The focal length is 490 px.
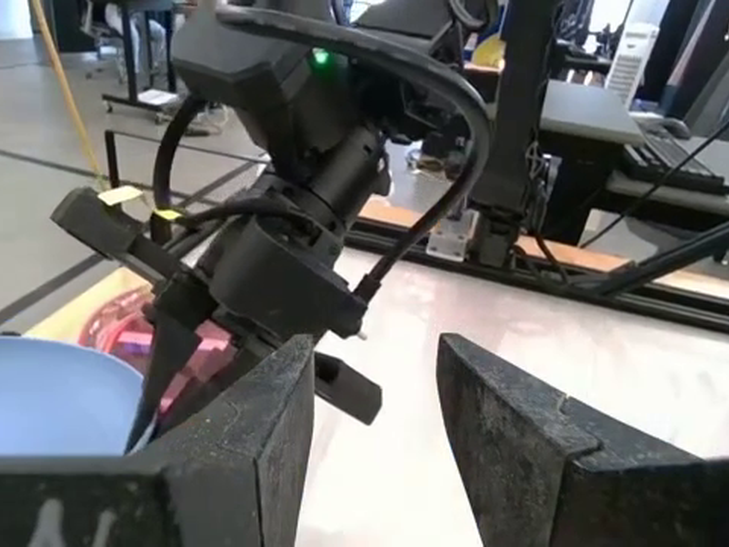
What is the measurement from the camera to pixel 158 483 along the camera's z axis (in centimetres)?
3.4

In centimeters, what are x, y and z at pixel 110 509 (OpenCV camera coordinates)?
(-1.9, 1.7, 3.5)

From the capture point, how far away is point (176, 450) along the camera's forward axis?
0.188 ft

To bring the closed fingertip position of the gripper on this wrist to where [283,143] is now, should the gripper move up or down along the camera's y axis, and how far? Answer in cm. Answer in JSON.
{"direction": "up", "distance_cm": 8.0}

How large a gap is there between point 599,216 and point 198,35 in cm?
87.7

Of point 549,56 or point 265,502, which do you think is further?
point 549,56

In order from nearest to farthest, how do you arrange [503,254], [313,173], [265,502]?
[265,502] < [313,173] < [503,254]

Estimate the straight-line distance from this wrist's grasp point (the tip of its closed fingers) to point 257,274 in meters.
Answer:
0.11

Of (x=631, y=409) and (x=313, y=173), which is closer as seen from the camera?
(x=313, y=173)

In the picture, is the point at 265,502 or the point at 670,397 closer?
the point at 265,502

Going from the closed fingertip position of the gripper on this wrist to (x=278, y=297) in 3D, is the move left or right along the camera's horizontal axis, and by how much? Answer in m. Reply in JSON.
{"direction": "left", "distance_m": 0.040}

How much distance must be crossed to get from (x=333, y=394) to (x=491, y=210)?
438 millimetres

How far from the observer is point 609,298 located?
62.7 centimetres

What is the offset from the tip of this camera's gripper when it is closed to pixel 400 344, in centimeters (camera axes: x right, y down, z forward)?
(3.2, 5.2, 39.6)

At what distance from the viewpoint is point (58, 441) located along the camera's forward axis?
0.27m

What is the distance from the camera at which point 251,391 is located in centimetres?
7.6

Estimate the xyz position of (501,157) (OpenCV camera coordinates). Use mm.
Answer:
(153, -130, 563)

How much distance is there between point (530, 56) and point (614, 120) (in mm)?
527

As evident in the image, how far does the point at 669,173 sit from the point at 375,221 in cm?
50.7

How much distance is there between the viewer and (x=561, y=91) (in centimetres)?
111.4

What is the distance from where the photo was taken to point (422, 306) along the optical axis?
57.4cm

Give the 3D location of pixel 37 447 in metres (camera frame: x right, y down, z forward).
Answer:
(-0.187, 0.099, 0.266)

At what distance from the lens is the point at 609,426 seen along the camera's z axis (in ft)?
0.22

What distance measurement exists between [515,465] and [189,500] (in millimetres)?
51

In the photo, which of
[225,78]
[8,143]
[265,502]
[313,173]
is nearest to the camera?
[265,502]

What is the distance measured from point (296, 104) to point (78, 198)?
0.339ft

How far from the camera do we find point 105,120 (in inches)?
137.14
